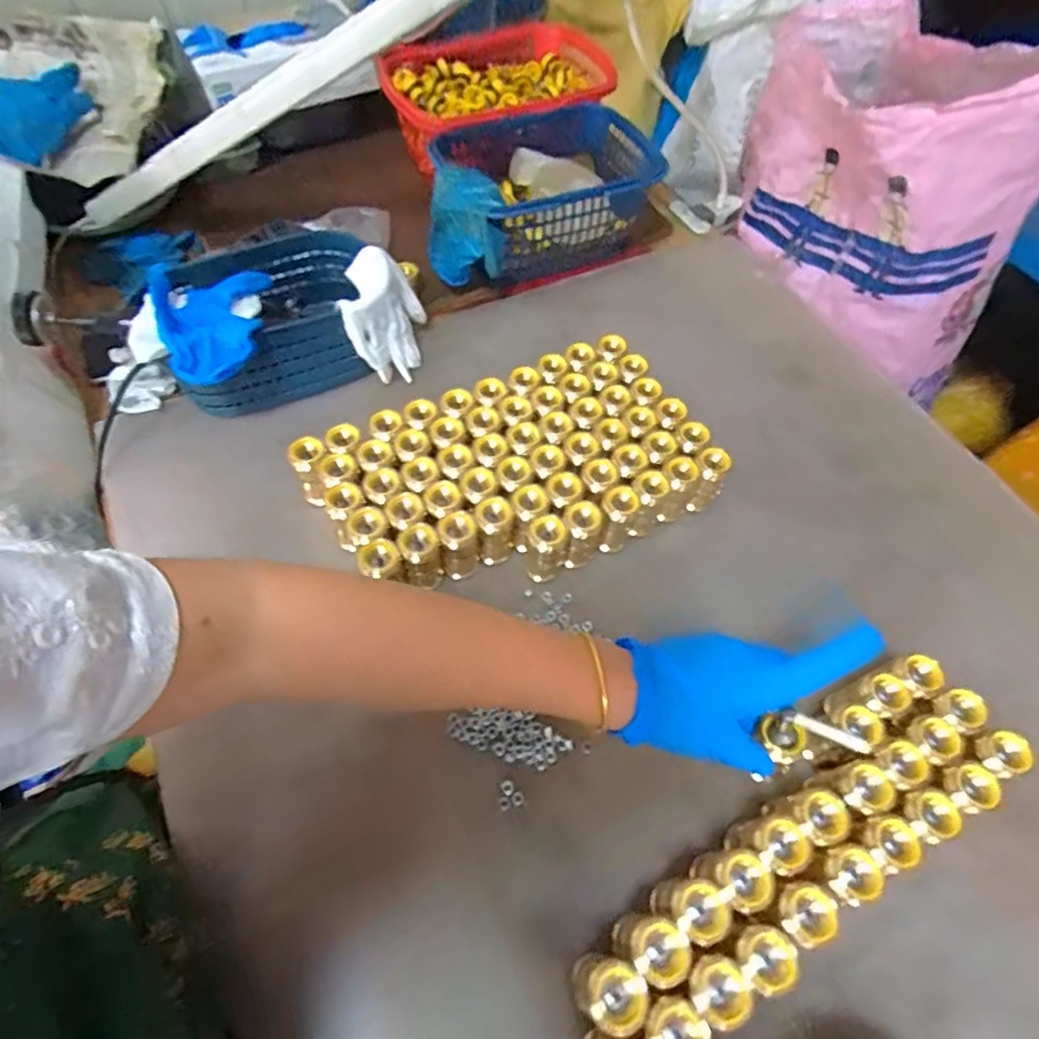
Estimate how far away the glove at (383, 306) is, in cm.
60.8
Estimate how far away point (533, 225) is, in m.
0.66
